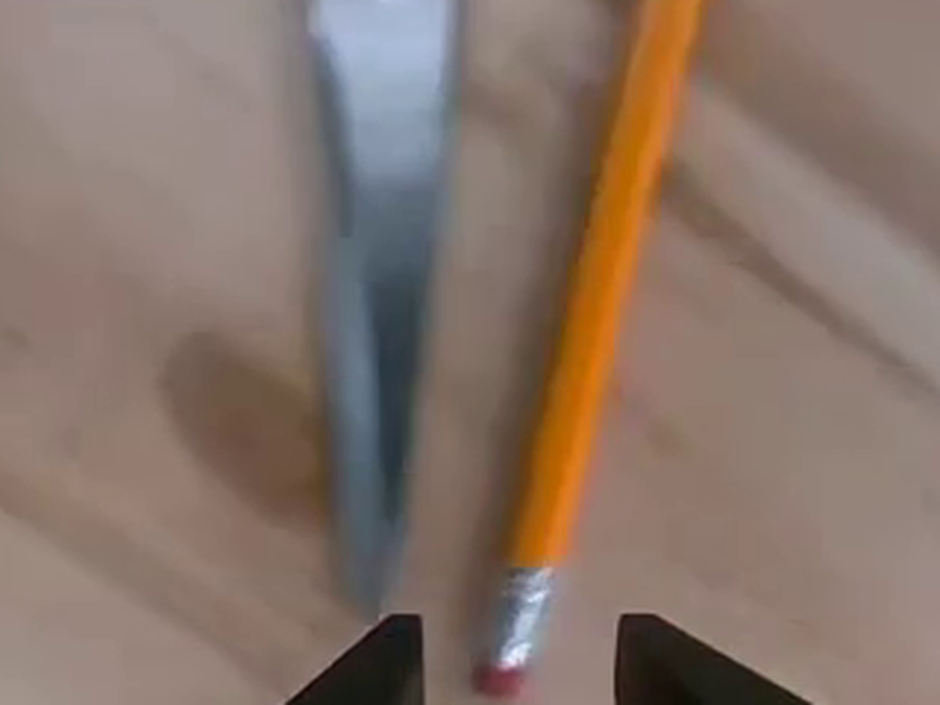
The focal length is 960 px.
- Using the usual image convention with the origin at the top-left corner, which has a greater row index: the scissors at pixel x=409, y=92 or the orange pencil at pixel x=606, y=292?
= the orange pencil
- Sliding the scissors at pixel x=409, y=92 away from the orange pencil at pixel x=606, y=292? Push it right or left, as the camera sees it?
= left
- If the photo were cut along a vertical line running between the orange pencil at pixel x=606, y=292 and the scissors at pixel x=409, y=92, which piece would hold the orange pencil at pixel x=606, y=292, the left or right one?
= right
